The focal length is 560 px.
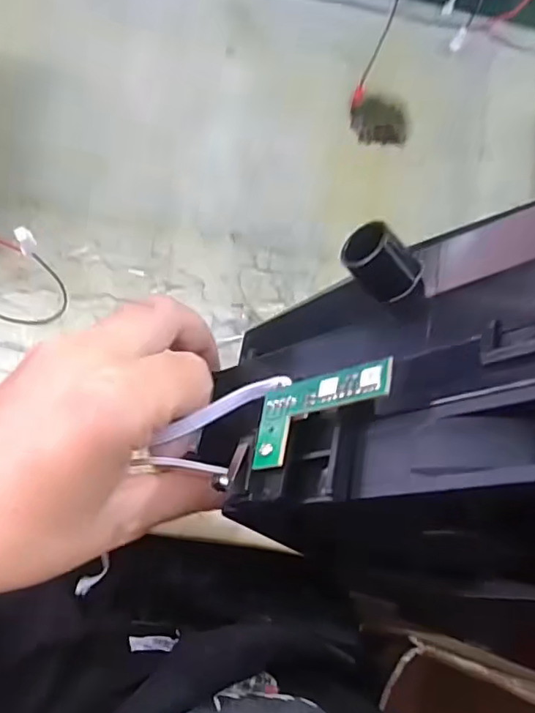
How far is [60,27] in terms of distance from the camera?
43.5 centimetres

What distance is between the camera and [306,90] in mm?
479

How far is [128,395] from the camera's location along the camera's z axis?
16.4cm

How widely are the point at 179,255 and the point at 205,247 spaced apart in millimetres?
20

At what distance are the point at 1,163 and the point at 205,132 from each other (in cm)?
14.7

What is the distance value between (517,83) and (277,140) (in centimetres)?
19.8

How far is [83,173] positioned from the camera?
0.410m

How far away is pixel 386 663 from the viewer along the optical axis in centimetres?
53.2

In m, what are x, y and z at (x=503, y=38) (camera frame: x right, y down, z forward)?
(0.168, -0.226, 0.530)

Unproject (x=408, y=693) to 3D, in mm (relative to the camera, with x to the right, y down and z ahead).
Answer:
(173, 415, 651)

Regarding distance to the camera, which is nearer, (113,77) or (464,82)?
(113,77)

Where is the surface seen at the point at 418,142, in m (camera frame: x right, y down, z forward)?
(0.105, -0.150, 0.497)

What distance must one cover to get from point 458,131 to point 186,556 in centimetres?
38.3

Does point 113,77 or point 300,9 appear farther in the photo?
point 300,9

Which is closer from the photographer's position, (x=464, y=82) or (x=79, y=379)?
(x=79, y=379)

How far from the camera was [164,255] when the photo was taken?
40.9 cm

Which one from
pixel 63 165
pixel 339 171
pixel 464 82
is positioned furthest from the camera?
pixel 464 82

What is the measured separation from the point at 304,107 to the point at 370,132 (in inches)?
2.09

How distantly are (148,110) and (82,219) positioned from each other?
0.311 ft

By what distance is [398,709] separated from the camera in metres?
0.650

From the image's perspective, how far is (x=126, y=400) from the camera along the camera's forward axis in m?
0.164

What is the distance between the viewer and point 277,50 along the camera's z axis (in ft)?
1.590

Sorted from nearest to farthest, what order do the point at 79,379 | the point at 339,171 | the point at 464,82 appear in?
the point at 79,379 → the point at 339,171 → the point at 464,82
